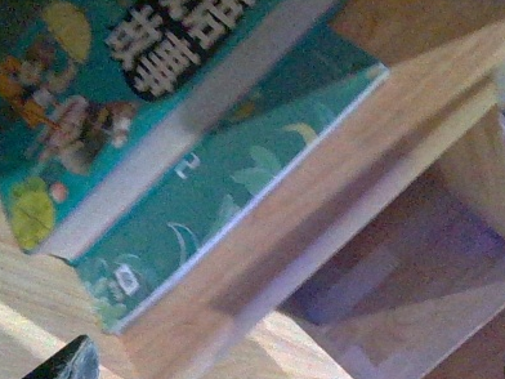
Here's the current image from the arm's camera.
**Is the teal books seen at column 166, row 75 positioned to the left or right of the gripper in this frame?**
left

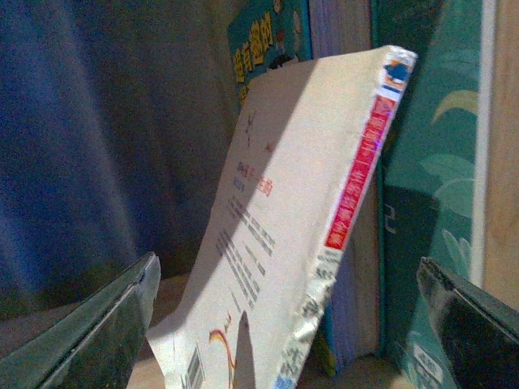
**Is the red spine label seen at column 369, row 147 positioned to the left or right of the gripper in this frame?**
right

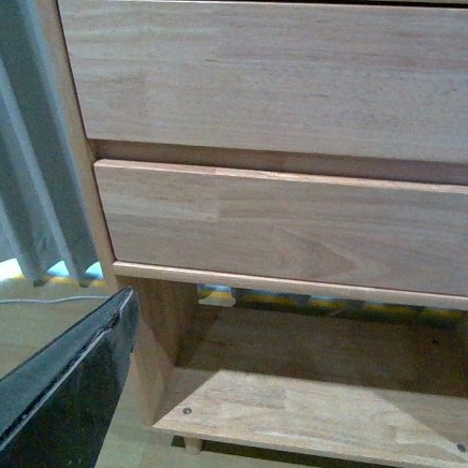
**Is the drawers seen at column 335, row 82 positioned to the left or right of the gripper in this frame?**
right

